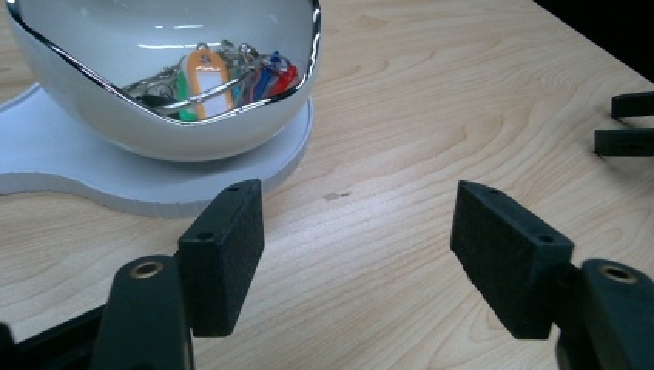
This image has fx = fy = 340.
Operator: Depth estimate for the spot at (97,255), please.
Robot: 16.7 centimetres
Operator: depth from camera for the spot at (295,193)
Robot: 21.2 centimetres
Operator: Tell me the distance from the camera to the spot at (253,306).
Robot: 16.8 centimetres
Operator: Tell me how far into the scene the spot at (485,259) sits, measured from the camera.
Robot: 8.3 centimetres
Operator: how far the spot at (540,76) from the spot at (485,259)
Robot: 37.3 centimetres
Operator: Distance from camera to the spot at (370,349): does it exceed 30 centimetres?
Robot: No
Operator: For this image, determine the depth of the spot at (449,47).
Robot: 36.2 centimetres
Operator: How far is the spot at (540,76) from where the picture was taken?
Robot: 36.8 centimetres
